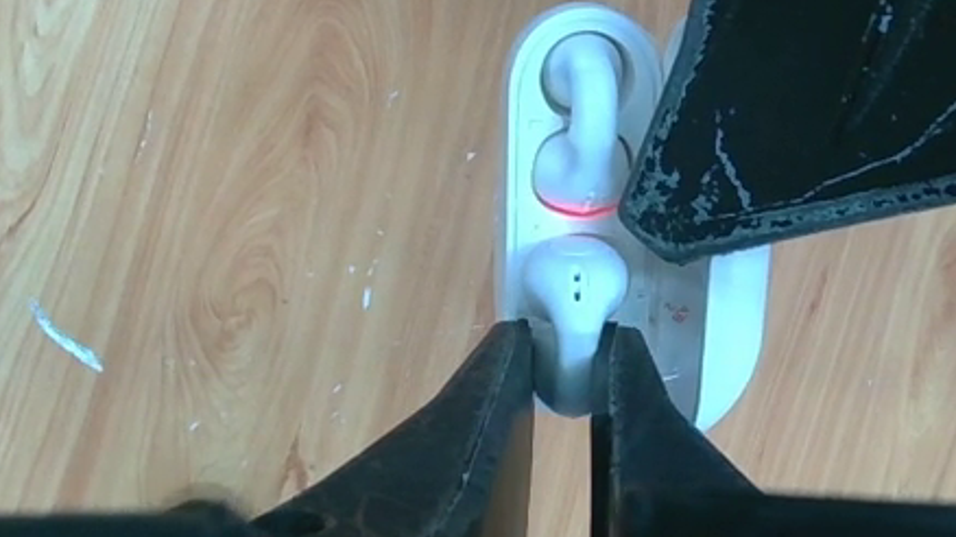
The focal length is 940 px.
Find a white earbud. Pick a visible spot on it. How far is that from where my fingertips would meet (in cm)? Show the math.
Where the fingertips would meet: pixel (550, 350), depth ≈ 14.9 cm
White earbud: pixel (575, 273), depth ≈ 13.6 cm
Ahead = object depth - fingertip depth = 13.6 - 14.9 = -1.3 cm
Right of the fingertips ≈ 0.4 cm
Down from the fingertips ≈ -1.3 cm
Distance = sqrt(ahead^2 + right^2 + down^2) = sqrt((-1.3)^2 + 0.4^2 + (-1.3)^2) = 1.9 cm
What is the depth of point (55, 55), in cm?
30.7
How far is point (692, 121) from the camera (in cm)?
12.1
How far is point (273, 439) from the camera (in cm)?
36.7
